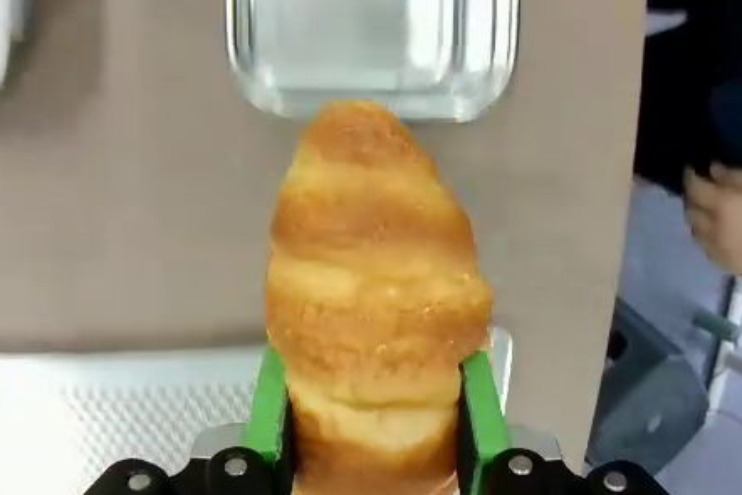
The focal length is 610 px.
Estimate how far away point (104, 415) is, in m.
0.304
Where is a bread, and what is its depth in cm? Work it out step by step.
Pixel: (378, 297)
Edges: (276, 347), (479, 347)
Size in pixels = 479 - 276 = 203 px
Physical size ≈ 4.3 cm
Depth = focal length * physical size / size in pixels = 610 * 4.3 / 203 = 12.9 cm
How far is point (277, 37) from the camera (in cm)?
28.6
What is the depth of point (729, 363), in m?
1.620
